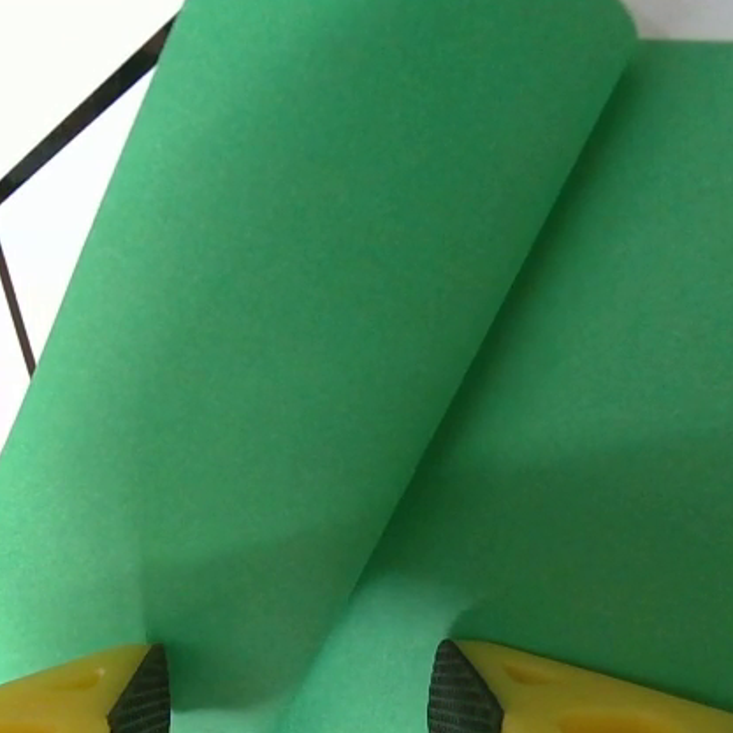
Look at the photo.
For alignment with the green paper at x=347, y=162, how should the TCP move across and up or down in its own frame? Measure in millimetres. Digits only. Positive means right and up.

[4, 64]

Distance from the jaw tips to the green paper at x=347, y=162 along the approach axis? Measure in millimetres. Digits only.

11

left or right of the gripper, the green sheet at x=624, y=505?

right

